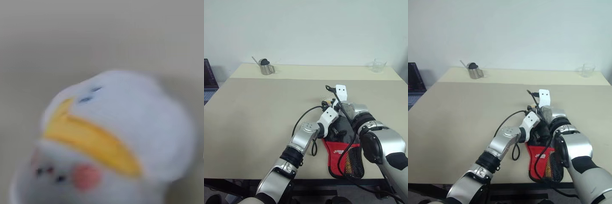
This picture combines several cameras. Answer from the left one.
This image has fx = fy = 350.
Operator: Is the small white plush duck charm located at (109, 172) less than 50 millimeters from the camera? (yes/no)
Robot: no
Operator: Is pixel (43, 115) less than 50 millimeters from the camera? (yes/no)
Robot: no
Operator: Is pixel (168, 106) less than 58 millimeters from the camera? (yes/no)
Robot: no
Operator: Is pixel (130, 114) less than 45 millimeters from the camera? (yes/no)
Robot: no
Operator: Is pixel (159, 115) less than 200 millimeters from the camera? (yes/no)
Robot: yes
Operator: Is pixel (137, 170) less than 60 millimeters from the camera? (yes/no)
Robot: no
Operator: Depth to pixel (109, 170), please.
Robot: about 100 millimeters
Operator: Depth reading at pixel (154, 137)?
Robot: about 109 millimeters
